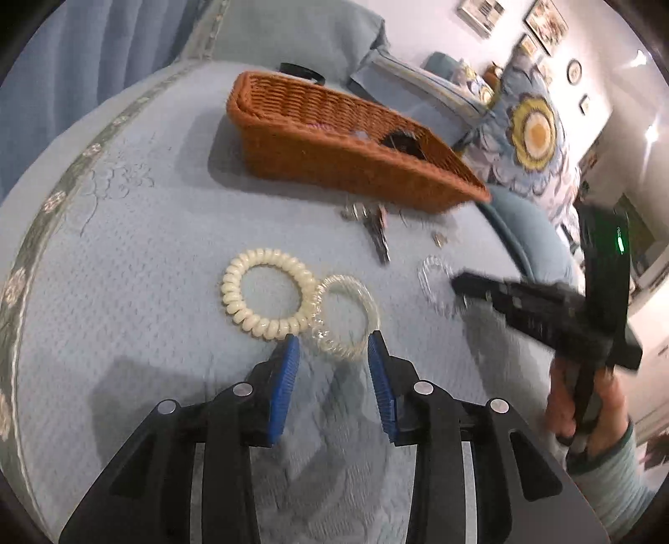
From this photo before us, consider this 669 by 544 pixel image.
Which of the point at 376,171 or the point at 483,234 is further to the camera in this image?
the point at 483,234

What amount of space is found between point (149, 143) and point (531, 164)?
0.677 meters

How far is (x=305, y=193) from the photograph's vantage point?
0.211 m

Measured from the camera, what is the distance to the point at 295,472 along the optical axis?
0.090 metres

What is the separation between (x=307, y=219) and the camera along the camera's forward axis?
19.1cm

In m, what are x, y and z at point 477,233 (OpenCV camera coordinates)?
(0.215, -0.065, 0.339)

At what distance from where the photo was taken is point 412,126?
338 mm

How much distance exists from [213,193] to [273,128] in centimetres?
6.7

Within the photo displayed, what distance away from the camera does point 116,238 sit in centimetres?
11.7

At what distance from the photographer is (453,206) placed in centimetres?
27.2

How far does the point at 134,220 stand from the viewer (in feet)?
0.425

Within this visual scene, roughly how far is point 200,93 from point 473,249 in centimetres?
48.0

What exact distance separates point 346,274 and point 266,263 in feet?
0.175

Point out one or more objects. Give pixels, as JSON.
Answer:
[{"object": "cream spiral hair tie", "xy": [267, 293]}, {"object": "clear spiral hair tie", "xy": [347, 314]}]

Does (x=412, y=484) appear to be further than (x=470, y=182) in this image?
No

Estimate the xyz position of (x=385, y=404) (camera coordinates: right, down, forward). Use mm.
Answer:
(17, 41, 74)

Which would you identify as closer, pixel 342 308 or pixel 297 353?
pixel 297 353

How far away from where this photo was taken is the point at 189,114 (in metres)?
0.242
